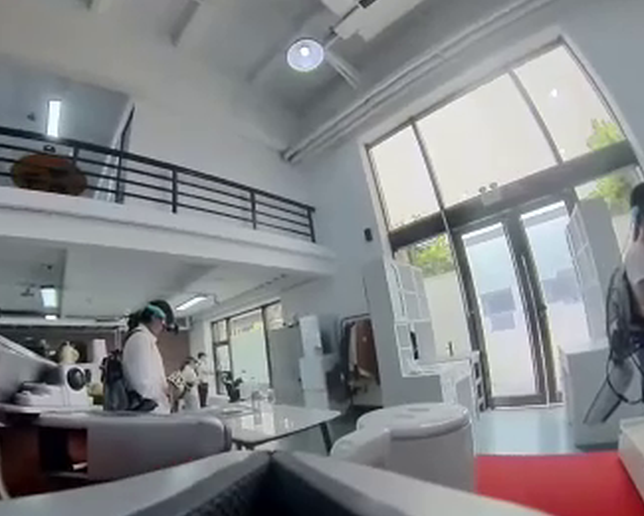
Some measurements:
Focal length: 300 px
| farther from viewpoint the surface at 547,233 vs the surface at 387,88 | The surface at 387,88. |
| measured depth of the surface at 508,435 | 2.30 m. |
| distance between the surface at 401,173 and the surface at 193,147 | 3.14 m. |
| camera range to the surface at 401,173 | 4.70 m. |
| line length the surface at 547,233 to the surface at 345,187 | 2.87 m. |
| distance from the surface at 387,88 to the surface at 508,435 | 4.52 m. |
